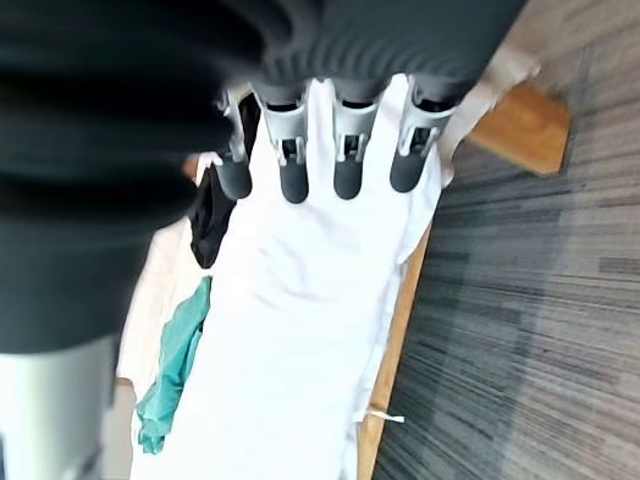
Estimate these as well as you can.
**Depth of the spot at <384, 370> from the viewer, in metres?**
0.635 metres

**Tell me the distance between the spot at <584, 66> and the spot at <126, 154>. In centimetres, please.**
93.1 centimetres

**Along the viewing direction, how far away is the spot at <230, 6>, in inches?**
2.2 inches

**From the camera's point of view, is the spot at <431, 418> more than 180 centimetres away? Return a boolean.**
False

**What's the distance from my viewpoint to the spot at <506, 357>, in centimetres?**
73.1 centimetres

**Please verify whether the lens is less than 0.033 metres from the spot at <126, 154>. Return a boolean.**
False

